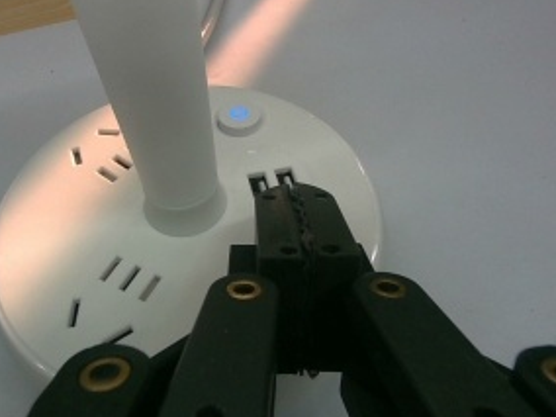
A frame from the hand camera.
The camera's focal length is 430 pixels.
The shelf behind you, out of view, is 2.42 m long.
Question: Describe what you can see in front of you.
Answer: A round white power outlet base with a thick upright column sits on a pale surface. It has several groups of socket slots, a pair of small ports and a round button. My black gripper is in the foreground, and a warm streak of light crosses the surface behind the base.

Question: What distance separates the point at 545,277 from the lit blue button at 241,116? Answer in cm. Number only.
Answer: 11.6

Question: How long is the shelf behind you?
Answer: The shelf behind me is 2.42 m long.

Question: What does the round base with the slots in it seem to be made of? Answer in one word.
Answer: Plastic

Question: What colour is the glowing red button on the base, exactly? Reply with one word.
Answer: Blue

